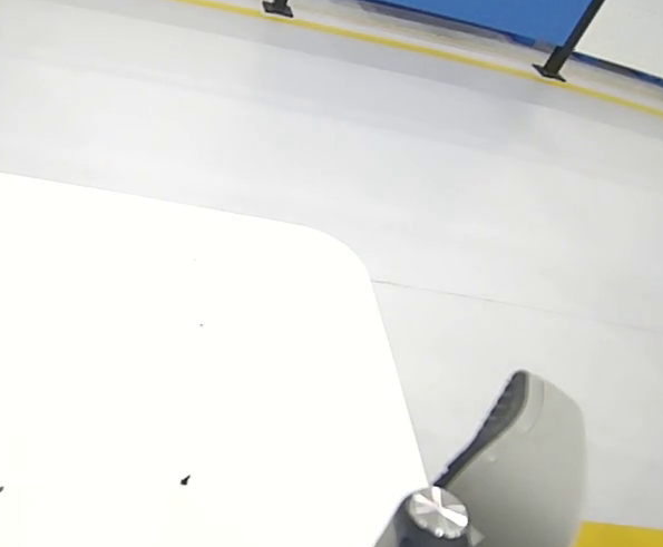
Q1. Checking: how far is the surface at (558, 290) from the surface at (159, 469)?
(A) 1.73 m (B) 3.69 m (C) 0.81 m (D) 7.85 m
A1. A

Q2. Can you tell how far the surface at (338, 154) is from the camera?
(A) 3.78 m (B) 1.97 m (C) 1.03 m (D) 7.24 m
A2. B

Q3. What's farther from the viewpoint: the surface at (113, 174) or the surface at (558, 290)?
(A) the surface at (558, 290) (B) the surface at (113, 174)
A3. A

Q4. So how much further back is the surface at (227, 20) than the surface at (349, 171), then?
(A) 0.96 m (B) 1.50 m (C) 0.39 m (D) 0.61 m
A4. D

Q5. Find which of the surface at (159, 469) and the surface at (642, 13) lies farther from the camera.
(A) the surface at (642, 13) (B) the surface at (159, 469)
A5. A

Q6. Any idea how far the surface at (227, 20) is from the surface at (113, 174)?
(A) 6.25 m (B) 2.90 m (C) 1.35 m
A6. C

